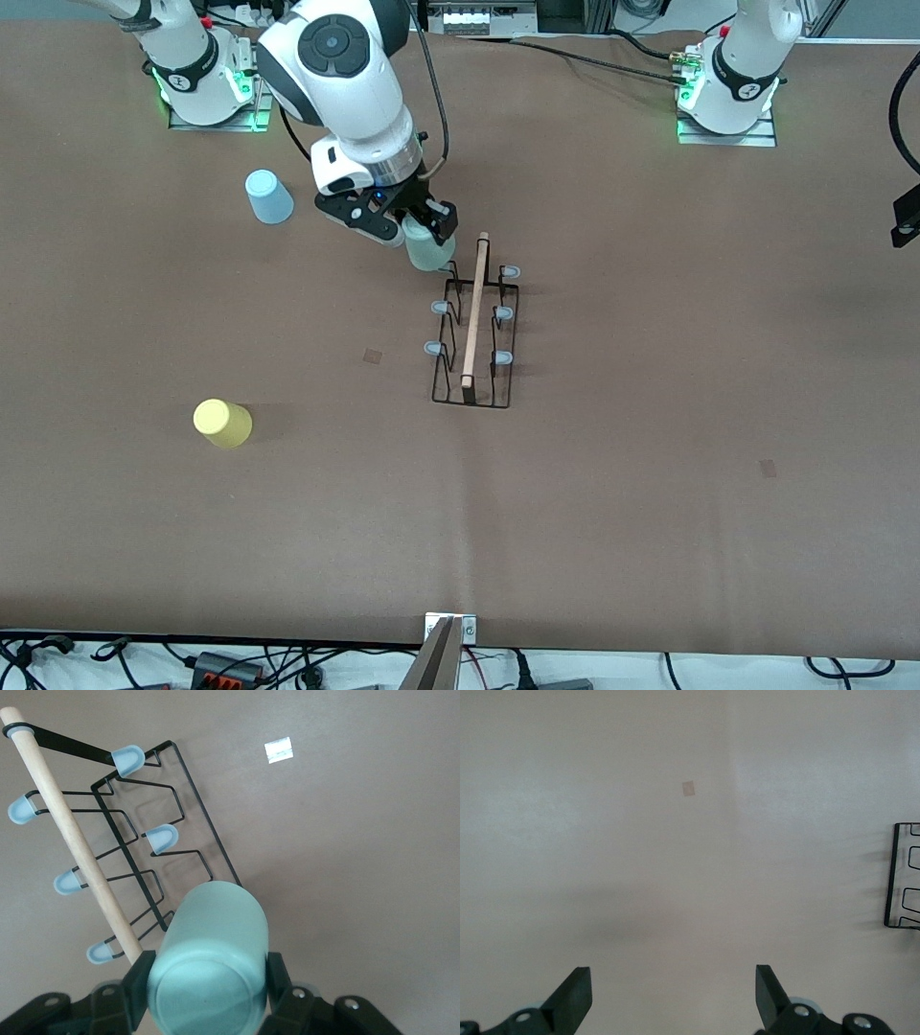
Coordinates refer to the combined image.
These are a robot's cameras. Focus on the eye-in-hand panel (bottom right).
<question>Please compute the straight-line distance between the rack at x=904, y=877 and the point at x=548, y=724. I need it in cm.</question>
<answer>Approx. 82.1 cm.</answer>
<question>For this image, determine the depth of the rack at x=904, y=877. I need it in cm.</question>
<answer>Approx. 59.2 cm.</answer>
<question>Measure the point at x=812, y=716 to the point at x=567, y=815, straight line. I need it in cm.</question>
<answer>Approx. 55.2 cm.</answer>
